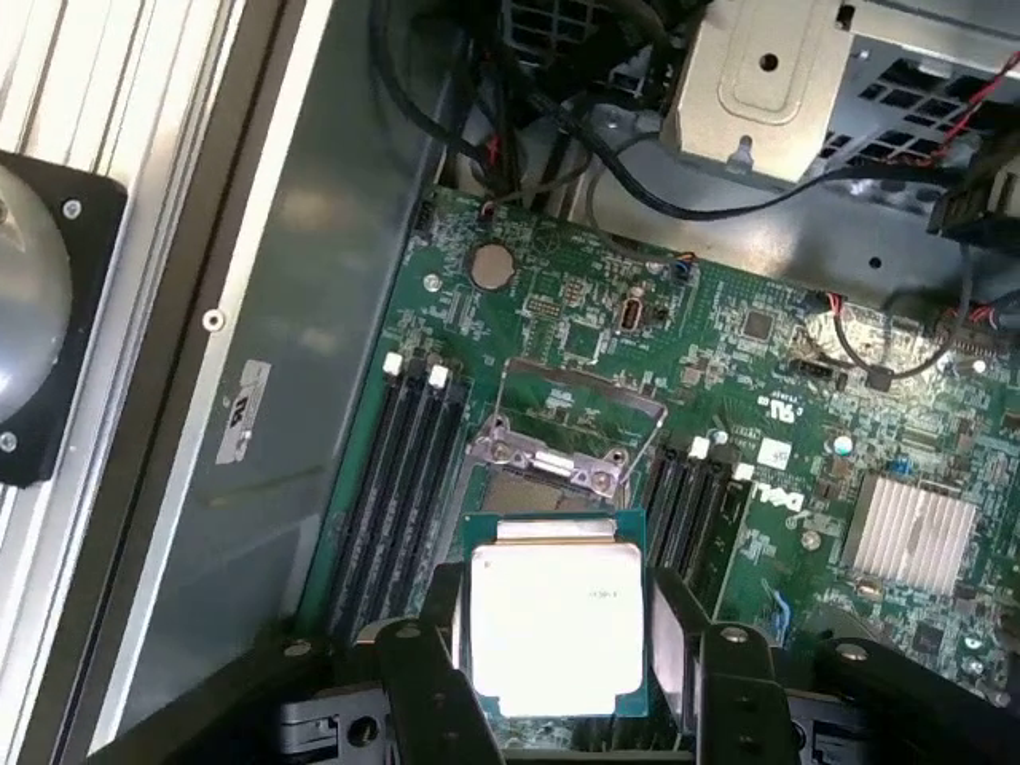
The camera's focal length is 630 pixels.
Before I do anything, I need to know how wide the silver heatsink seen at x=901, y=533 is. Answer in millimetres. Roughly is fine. ~48 mm
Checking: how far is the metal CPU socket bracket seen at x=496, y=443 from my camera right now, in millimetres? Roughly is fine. ~279 mm
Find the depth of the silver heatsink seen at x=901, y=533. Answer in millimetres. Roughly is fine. ~270 mm
